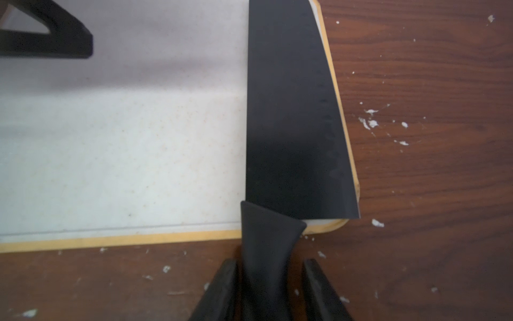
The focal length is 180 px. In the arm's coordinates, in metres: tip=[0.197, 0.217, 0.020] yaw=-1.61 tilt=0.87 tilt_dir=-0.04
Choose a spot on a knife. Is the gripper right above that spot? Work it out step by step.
Knife: at (291, 125)
Where the gripper would land: (262, 263)
Error right in the picture ≈ 0.020 m
Error up in the picture ≈ 0.080 m
Picture right, in the arm's axes = (cos(yaw), sin(yaw)) = (cos(-1.61), sin(-1.61)) = (-0.039, -0.999)
Picture up, in the arm's axes = (-sin(yaw), cos(yaw)) = (0.999, -0.039)
Move = error right × picture right + error up × picture up = 0.020 × (-0.039, -0.999) + 0.080 × (0.999, -0.039) = (0.079, -0.023) m
Goal = tip + move = (0.197, 0.217) + (0.079, -0.023) = (0.276, 0.194) m
Distance to move = √(0.079² + (-0.023)²) = 0.082 m
Lined up (within 0.02 m)? 0.082 ≥ 0.02, so no
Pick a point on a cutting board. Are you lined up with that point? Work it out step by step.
Cutting board: at (111, 152)
Where the gripper would land: (262, 263)
Error right in the picture ≈ -0.100 m
Error up in the picture ≈ 0.059 m
Picture right, in the arm's axes = (cos(yaw), sin(yaw)) = (cos(-1.61), sin(-1.61)) = (-0.039, -0.999)
Picture up, in the arm's axes = (-sin(yaw), cos(yaw)) = (0.999, -0.039)
Move = error right × picture right + error up × picture up = -0.100 × (-0.039, -0.999) + 0.059 × (0.999, -0.039) = (0.063, 0.098) m
Goal = tip + move = (0.197, 0.217) + (0.063, 0.098) = (0.260, 0.315) m
Distance to move = √(0.063² + 0.098²) = 0.117 m
Lined up (within 0.02 m)? 0.117 ≥ 0.02, so no
